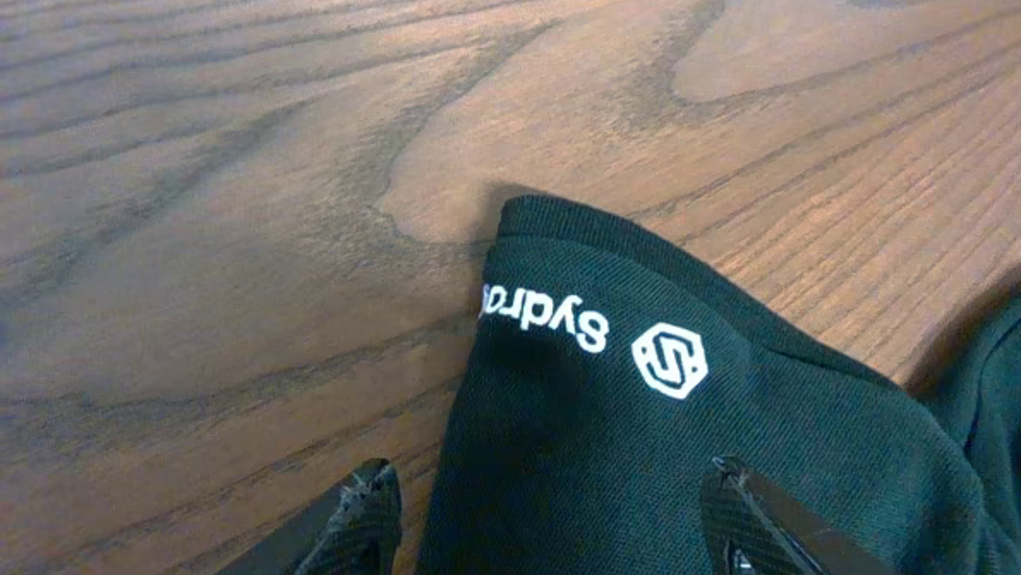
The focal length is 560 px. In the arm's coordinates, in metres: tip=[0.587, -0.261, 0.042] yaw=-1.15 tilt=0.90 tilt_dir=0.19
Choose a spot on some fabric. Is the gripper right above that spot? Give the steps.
Fabric: pixel (642, 375)
Going straight down, the gripper lands at: (508, 496)
Error right in the image ~ 0.030 m
Error up in the image ~ 0.027 m
Image right, in the arm's axes = (cos(yaw), sin(yaw)) = (cos(-1.15), sin(-1.15)) = (0.408, -0.913)
Image up, in the arm's axes = (-sin(yaw), cos(yaw)) = (0.913, 0.408)
Move = error right * image right + error up * image up = 0.030 * (0.408, -0.913) + 0.027 * (0.913, 0.408) = (0.037, -0.016) m
New position = tip + move = (0.587, -0.261) + (0.037, -0.016) = (0.624, -0.277) m
Length of the move = sqrt(0.037**2 + (-0.016)**2) = 0.040 m
Lined up (within 0.02 m)? 0.040 >= 0.02, so no
